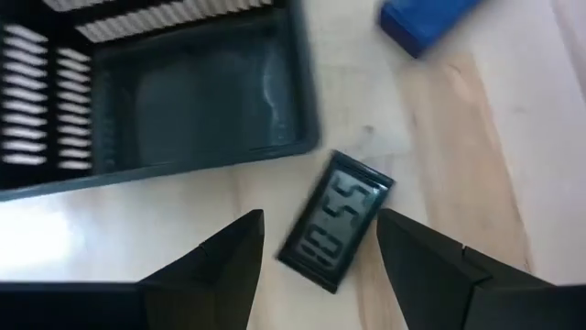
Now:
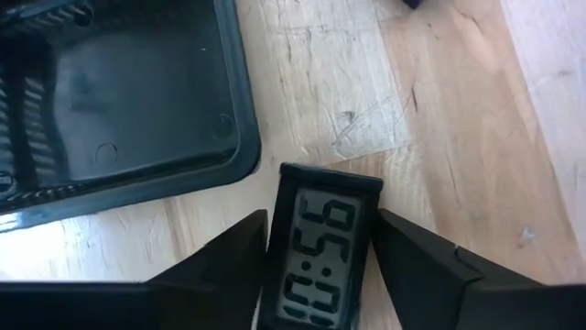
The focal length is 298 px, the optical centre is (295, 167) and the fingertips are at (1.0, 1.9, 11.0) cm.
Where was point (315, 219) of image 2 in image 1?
[342, 193]
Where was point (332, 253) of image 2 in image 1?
[346, 219]
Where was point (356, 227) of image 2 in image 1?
[367, 207]
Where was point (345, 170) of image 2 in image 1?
[368, 166]
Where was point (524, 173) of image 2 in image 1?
[488, 174]
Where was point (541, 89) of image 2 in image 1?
[502, 119]
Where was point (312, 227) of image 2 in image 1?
[338, 198]
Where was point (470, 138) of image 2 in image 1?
[452, 150]
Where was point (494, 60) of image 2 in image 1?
[471, 97]
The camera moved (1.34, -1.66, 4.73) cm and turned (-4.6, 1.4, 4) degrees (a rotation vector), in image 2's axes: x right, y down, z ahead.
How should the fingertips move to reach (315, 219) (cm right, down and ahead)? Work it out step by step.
Same point in image 1: (342, 193)
Lens distortion: small
Without the rotation = (342, 193) rotated by (4.6, -1.4, -4) degrees = (335, 166)
Shift in y = 166 - 219 = -53 px
Pixels from centre = 166 - 167 = -1 px
Depth = (focal length × move down - pixels from centre × move ahead) / shift = (298 × (-1.66) - (-1) × 4.73) / (-53) = (-494.68 - (-4.73)) / (-53) = -489.95 / (-53) = 9.2 cm
Right of the camera = (x - centre x) × depth / focal length = (315 - 295) × 9.2 / 298 = 0.6 cm
Down from the camera = (y - centre y) × depth / focal length = (219 - 167) × 9.2 / 298 = 1.6 cm
Offset = (right, down, depth) - fingertips = (0.6, 1.6, 9.2) - (1.0, 1.9, 11.0) = (-0.4, -0.3, -1.8) cm
If I closed now, would that point be between the fingertips? yes
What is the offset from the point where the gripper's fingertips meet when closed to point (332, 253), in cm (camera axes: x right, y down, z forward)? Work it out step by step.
Same point in image 1: (346, 219)
Lens distortion: small
Without the rotation = (346, 219) rotated by (4.6, -1.4, -4) degrees = (341, 191)
Shift in y = 191 - 253 = -62 px
Pixels from centre = 191 - 167 = 24 px
Depth = (focal length × move down - pixels from centre × move ahead) / shift = (298 × (-1.66) - 24 × 4.73) / (-62) = (-494.68 - 113.52) / (-62) = -608.2 / (-62) = 9.8 cm
Right of the camera = (x - centre x) × depth / focal length = (332 - 295) × 9.8 / 298 = 1.2 cm
Down from the camera = (y - centre y) × depth / focal length = (253 - 167) × 9.8 / 298 = 2.8 cm
Offset = (right, down, depth) - fingertips = (1.2, 2.8, 9.8) - (1.0, 1.9, 11.0) = (0.2, 0.9, -1.2) cm
If I closed now, would that point be between the fingertips? yes
